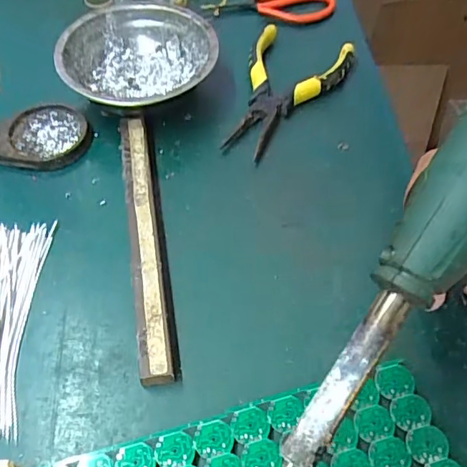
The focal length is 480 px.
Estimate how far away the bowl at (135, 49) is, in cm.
40.4
